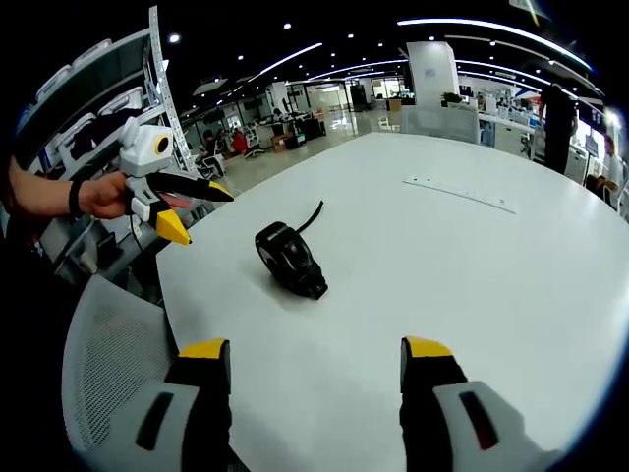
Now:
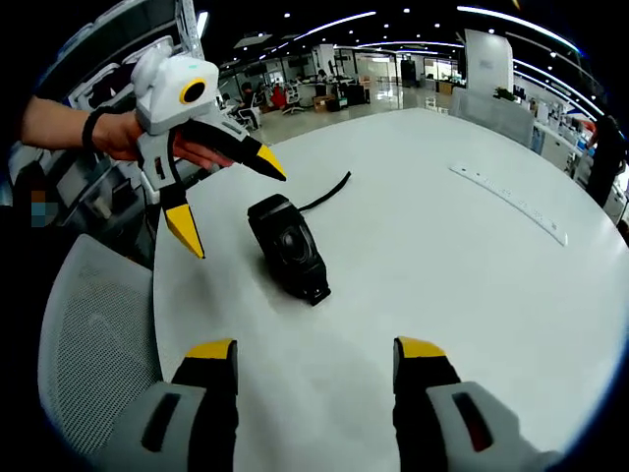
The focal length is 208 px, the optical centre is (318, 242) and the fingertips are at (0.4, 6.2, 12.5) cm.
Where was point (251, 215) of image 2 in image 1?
[259, 239]
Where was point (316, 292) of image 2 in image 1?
[317, 288]
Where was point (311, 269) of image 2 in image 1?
[309, 272]
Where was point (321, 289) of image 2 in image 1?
[321, 285]
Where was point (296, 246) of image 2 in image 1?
[299, 254]
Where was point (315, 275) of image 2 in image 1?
[314, 276]
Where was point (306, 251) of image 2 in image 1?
[306, 258]
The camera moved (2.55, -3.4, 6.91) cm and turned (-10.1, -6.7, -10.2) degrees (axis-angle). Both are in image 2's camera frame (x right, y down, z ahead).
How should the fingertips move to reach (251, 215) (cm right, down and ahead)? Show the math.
Match in image 1: (259, 239)
Lens distortion: small
Without the rotation = (259, 239) rotated by (10.1, 6.7, 10.2) degrees = (288, 194)
Shift in x = 288 - 251 = 37 px
Pixels from centre = 288 - 318 = -30 px
Depth = (focal length * move right - pixels from centre * move ahead) / shift = (208 * 2.55 - (-30) * 6.91) / 37 = (530.4 - (-207.3)) / 37 = 737.7 / 37 = 19.9 cm
Right of the camera ~ -6.7 cm
Down from the camera ~ -2.7 cm
From the fingertips = (right, down, depth) - fingertips = (-6.7, -2.7, 19.9) - (0.4, 6.2, 12.5) = (-7.1, -8.9, 7.4) cm
Between the fingers? no
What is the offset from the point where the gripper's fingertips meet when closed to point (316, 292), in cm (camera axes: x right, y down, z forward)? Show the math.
Match in image 1: (317, 288)
Lens distortion: small
Without the rotation = (317, 288) rotated by (10.1, 6.7, 10.2) degrees = (336, 252)
Shift in y = 252 - 292 = -40 px
Pixels from centre = 252 - 242 = 10 px
Depth = (focal length * move down - pixels from centre * move ahead) / shift = (208 * (-3.4) - 10 * 6.91) / (-40) = (-707.2 - 69.1) / (-40) = -776.3 / (-40) = 19.4 cm
Right of the camera = (x - centre x) * depth / focal length = (316 - 318) * 19.4 / 208 = -0.2 cm
Down from the camera = (y - centre y) * depth / focal length = (292 - 242) * 19.4 / 208 = 4.7 cm
From the fingertips = (right, down, depth) - fingertips = (-0.2, 4.7, 19.4) - (0.4, 6.2, 12.5) = (-0.6, -1.5, 6.9) cm
Between the fingers? no
